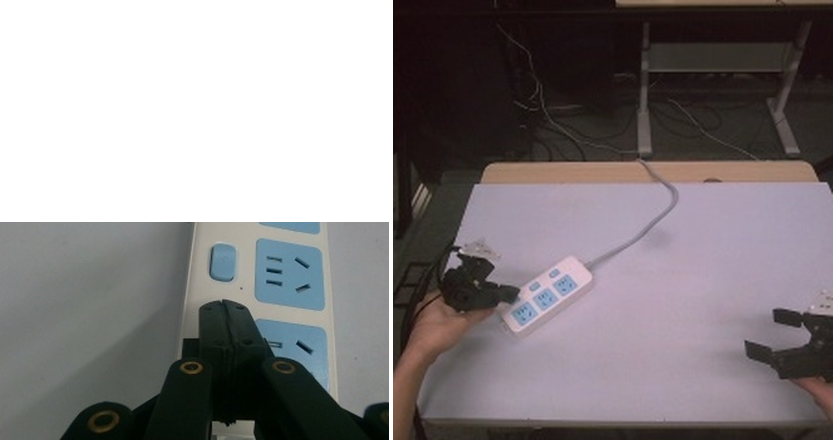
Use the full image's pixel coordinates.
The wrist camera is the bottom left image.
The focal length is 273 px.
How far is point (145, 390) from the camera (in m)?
0.137
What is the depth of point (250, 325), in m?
0.087
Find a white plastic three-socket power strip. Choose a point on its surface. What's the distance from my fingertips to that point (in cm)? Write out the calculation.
Where the fingertips would meet: pixel (219, 324), depth: about 11.4 cm
White plastic three-socket power strip: pixel (262, 250), depth: about 13.8 cm
Forward = object depth - fingertip depth = 13.8 - 11.4 = 2.4 cm
Right of the fingertips: about 2.4 cm
Down from the fingertips: about -3.6 cm
Distance = sqrt(forward^2 + right^2 + down^2) = sqrt(2.4^2 + 2.4^2 + (-3.6)^2) = 4.9 cm
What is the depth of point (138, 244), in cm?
16.1
